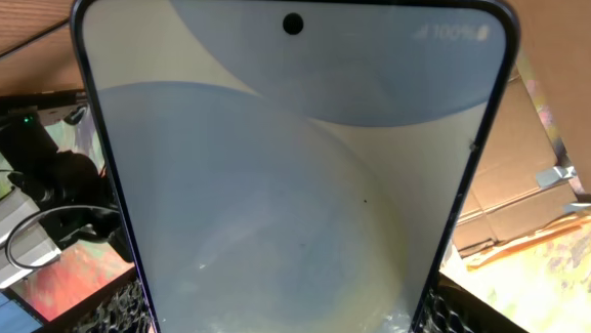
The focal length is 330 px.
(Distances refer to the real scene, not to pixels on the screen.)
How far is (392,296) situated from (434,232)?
0.84 inches

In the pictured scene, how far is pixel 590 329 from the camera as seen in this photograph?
3.147ft

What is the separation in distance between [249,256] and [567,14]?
69.4 cm

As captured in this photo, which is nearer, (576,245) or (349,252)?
(349,252)

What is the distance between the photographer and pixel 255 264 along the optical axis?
80 mm

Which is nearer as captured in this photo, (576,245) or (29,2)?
(29,2)

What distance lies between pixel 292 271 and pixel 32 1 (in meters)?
0.382

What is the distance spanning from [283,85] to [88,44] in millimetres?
36

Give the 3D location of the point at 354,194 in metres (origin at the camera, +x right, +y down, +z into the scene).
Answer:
(0.013, 0.006, 0.071)

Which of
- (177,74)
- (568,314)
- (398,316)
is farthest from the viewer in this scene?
(568,314)

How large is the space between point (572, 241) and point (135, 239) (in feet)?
3.730

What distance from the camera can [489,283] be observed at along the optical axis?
3.199ft

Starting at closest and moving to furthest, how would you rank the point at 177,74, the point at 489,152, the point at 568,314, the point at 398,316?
the point at 177,74 → the point at 398,316 → the point at 489,152 → the point at 568,314

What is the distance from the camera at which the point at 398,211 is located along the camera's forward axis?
7.3 centimetres

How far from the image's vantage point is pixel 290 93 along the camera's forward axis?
6.2 centimetres

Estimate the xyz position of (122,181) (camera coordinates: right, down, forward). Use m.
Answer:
(-0.038, 0.003, 0.072)

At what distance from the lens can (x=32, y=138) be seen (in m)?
0.444

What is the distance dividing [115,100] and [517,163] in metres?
1.001

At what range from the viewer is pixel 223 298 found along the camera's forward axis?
0.280 feet

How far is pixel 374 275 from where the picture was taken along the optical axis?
8.1 centimetres

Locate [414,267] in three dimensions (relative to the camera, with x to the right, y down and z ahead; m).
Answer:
(0.028, 0.024, 0.080)

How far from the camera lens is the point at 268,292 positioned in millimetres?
84

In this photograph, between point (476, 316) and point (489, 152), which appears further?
point (489, 152)
